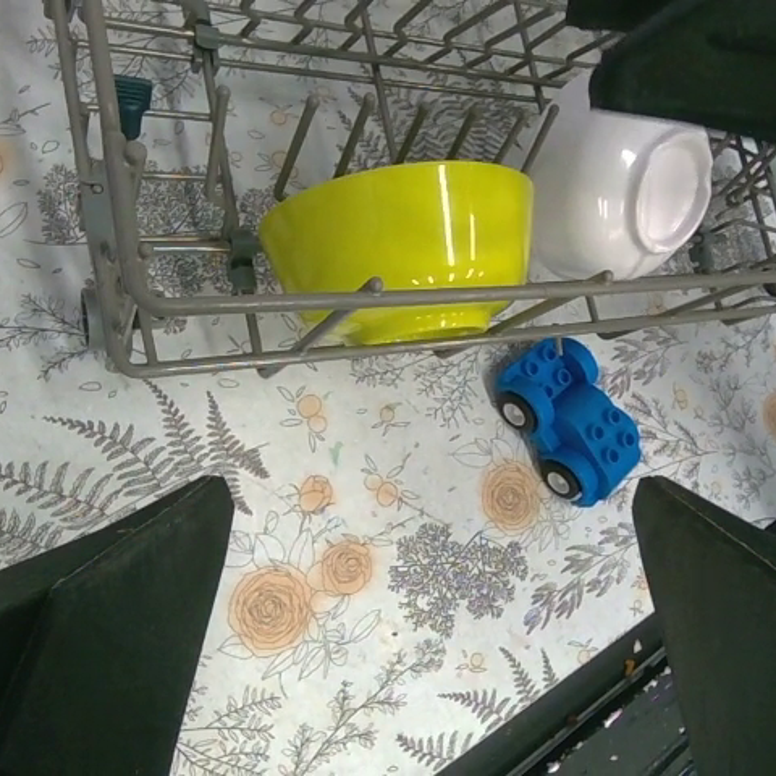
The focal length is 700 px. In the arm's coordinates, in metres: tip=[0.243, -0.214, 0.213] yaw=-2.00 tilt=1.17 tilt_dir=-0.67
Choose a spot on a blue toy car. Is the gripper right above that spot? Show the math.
Blue toy car: pixel (555, 404)
Spot straight below the gripper: (225, 522)
Offset right in the picture ≈ 0.173 m
Offset up in the picture ≈ 0.071 m
Picture right, in the arm's axes = (cos(yaw), sin(yaw)) = (cos(-2.00), sin(-2.00)) = (-0.416, -0.909)
Picture up, in the arm's axes = (-sin(yaw), cos(yaw)) = (0.909, -0.416)
Move = offset right × picture right + offset up × picture up = 0.173 × (-0.416, -0.909) + 0.071 × (0.909, -0.416) = (-0.007, -0.187) m
Goal = tip + move = (0.243, -0.214) + (-0.007, -0.187) = (0.236, -0.401) m
Length of the move = √((-0.007)² + (-0.187)²) = 0.187 m
Lined up (within 0.02 m)? 0.187 ≥ 0.02, so no
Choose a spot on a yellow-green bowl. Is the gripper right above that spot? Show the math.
Yellow-green bowl: pixel (411, 225)
Spot straight below the gripper: (225, 522)
Offset right in the picture ≈ 0.024 m
Offset up in the picture ≈ 0.094 m
Picture right, in the arm's axes = (cos(yaw), sin(yaw)) = (cos(-2.00), sin(-2.00)) = (-0.416, -0.909)
Picture up, in the arm's axes = (-sin(yaw), cos(yaw)) = (0.909, -0.416)
Move = offset right × picture right + offset up × picture up = 0.024 × (-0.416, -0.909) + 0.094 × (0.909, -0.416) = (0.075, -0.061) m
Goal = tip + move = (0.243, -0.214) + (0.075, -0.061) = (0.318, -0.275) m
Length of the move = √(0.075² + (-0.061)²) = 0.097 m
Lined up (within 0.02 m)? 0.097 ≥ 0.02, so no
